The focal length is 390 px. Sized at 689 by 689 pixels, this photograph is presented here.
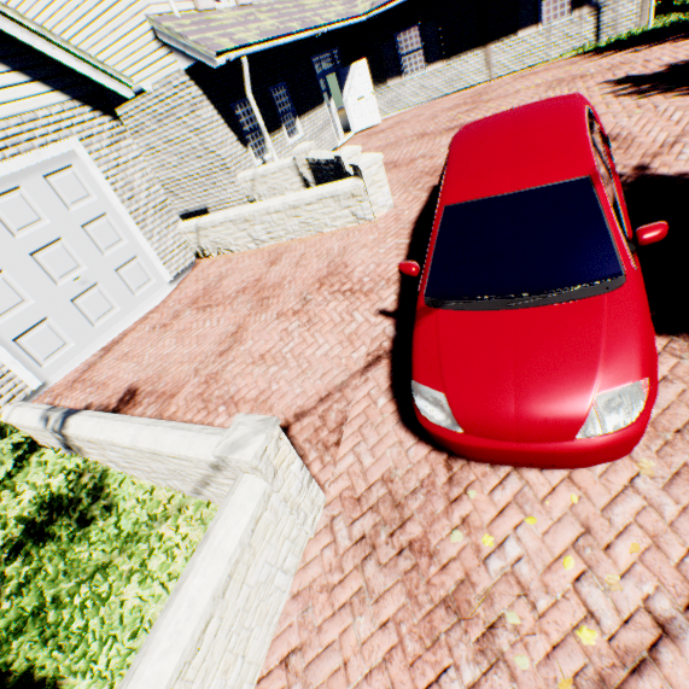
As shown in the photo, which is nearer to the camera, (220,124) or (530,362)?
(530,362)

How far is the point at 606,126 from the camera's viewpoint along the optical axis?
6.54 metres

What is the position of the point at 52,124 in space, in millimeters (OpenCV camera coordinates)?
(-5065, -3796, 6831)

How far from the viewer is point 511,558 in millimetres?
3024

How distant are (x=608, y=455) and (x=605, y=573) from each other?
84 cm

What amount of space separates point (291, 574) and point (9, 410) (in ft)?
16.8

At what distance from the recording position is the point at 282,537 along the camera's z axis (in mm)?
3449

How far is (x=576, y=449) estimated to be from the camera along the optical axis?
2.81 metres

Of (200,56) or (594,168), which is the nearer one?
(594,168)

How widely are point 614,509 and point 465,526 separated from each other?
3.77 feet

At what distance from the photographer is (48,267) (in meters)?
6.75

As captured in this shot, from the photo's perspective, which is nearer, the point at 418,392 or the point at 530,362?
the point at 530,362

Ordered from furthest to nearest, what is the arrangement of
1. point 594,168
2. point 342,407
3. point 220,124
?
point 220,124 → point 342,407 → point 594,168

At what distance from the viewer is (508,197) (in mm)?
3578

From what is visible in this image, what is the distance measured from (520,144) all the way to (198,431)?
14.0ft

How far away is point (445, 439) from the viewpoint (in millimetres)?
3294

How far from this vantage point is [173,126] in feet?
33.5

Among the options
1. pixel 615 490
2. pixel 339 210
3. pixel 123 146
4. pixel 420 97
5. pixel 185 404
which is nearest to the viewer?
pixel 615 490

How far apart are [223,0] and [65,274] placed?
9173mm

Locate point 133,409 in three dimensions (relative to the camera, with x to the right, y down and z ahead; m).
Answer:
(-3.25, 1.01, 5.93)

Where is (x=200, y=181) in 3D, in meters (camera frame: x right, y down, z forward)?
(-4.03, -4.56, 11.01)

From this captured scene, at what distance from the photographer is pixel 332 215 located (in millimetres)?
7215

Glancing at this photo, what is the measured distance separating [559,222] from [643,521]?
2450mm
